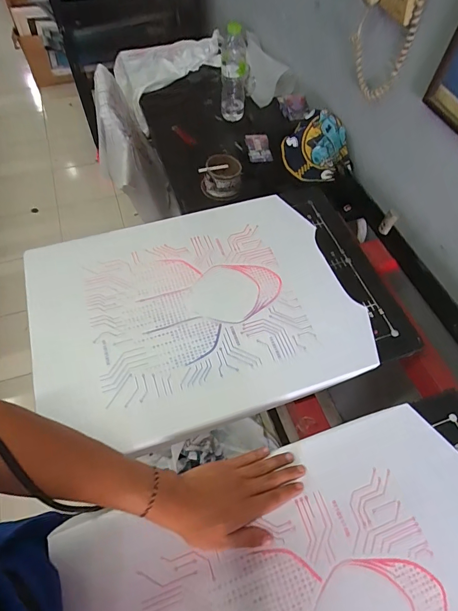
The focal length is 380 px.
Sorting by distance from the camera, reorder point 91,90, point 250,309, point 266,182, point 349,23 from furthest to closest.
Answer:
point 91,90, point 349,23, point 266,182, point 250,309

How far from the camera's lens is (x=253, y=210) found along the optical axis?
0.761 metres

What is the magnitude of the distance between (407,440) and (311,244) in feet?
1.213

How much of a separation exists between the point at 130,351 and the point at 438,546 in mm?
488

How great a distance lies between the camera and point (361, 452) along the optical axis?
517mm

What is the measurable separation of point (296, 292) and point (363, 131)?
1.635ft

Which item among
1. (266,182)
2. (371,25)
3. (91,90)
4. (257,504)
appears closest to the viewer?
(257,504)

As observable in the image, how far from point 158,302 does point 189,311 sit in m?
0.056

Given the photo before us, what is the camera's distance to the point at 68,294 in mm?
647

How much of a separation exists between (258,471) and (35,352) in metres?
0.367

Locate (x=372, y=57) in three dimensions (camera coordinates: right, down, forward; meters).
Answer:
(0.313, -0.542, 0.822)

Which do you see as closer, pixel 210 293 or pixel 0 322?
pixel 210 293

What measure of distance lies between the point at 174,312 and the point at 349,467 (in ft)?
1.146

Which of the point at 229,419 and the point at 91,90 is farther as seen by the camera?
the point at 91,90

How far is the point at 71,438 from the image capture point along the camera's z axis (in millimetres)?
392

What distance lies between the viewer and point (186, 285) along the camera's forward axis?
0.655 metres

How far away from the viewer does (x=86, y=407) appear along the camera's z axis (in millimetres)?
534

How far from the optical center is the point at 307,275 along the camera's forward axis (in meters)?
0.678

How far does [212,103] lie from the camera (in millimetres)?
1175

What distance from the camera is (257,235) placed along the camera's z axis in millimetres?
721

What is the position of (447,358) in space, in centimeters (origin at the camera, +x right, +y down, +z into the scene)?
(41.5, 10.1, 71.3)

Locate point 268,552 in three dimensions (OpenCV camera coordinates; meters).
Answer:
(0.047, 0.296, 0.449)

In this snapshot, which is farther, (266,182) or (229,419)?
(266,182)
